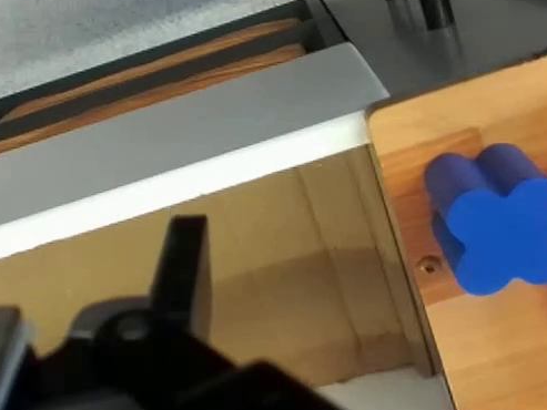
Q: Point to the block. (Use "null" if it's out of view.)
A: (507, 229)
